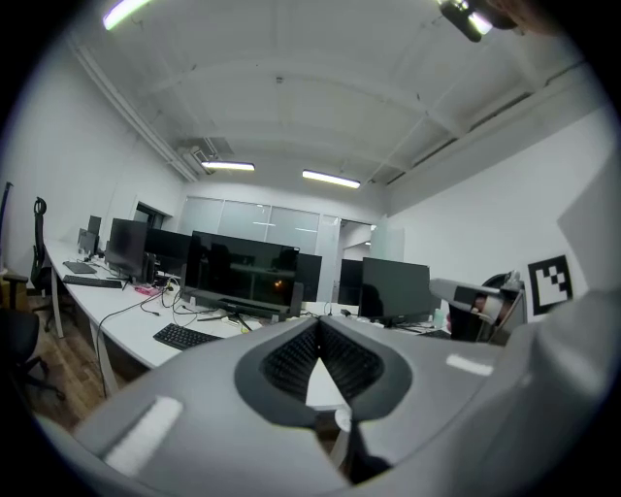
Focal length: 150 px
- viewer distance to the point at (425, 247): 217.7 centimetres
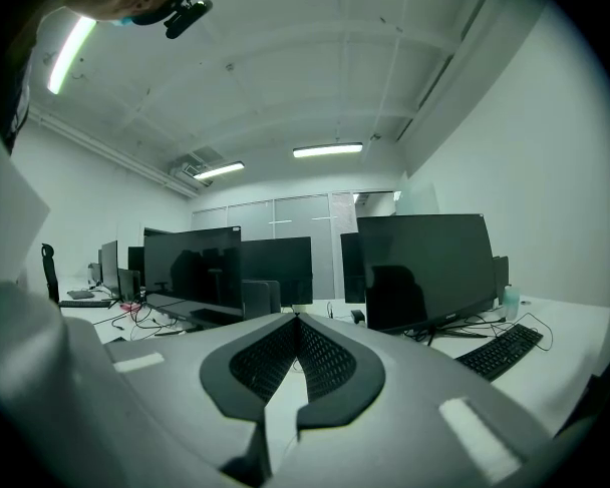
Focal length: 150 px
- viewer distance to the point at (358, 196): 309.0 centimetres
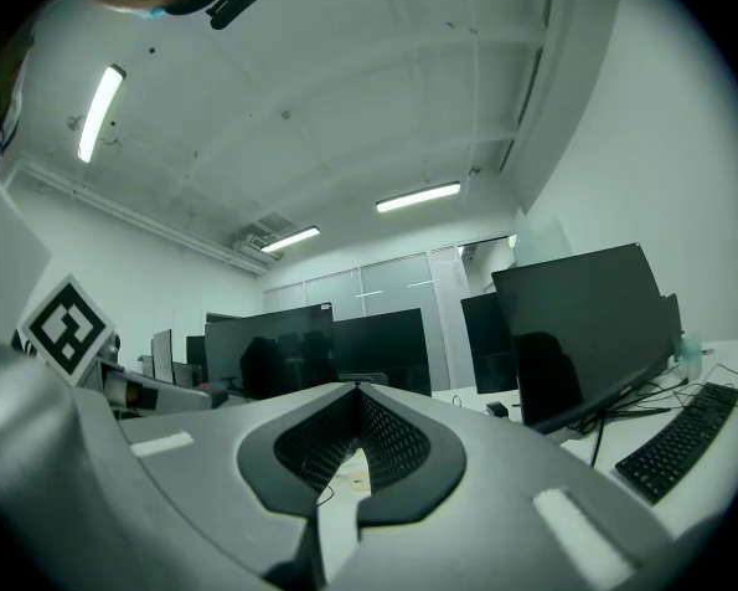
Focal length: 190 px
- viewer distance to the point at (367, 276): 314.1 centimetres
